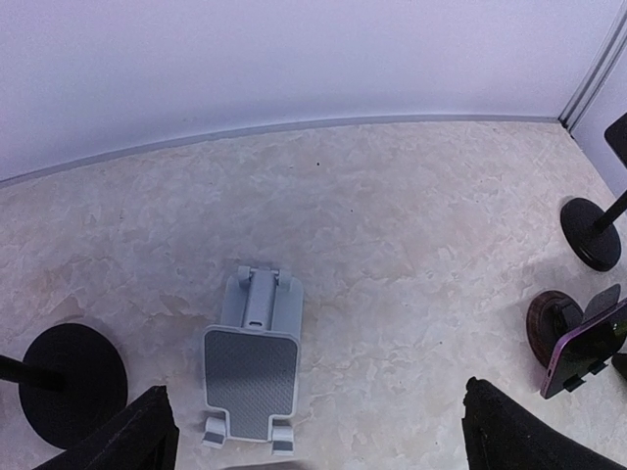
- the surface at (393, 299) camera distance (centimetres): 30.4
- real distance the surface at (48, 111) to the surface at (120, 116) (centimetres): 9.8
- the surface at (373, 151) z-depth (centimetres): 40.6
